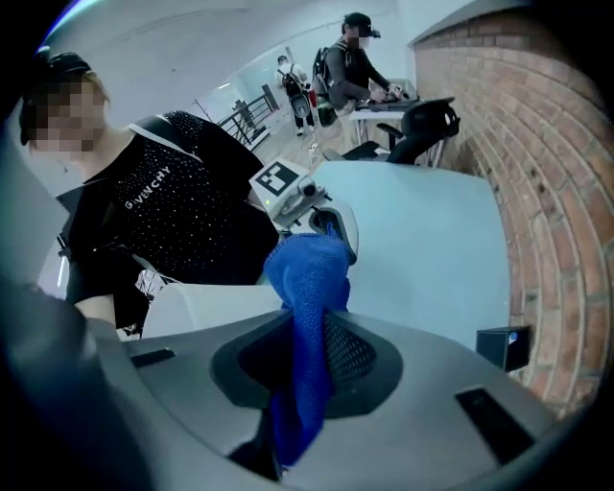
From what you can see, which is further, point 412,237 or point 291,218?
point 412,237

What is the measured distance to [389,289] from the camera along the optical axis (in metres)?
0.36

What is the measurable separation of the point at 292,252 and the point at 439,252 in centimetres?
45.6

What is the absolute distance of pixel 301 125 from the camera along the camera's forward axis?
221.9 cm

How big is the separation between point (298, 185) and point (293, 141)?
2.77m

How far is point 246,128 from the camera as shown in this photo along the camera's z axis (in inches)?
91.15

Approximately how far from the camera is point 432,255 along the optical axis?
1.138ft

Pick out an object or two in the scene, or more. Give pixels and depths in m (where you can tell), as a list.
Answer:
- shade (202, 308)
- cloth (307, 279): 0.103 m

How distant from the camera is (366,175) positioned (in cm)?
57.4

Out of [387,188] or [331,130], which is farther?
[331,130]

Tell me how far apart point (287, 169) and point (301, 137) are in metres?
2.75

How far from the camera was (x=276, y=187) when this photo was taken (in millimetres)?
208

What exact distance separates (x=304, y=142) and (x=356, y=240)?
2621 millimetres

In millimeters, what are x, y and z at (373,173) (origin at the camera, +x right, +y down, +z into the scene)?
(280, -298, 566)

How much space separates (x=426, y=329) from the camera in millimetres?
273

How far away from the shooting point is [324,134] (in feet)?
6.96

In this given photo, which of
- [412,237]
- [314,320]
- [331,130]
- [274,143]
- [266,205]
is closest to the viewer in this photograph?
[314,320]

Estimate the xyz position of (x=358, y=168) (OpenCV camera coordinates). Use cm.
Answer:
(22.8, -34.0, 61.2)
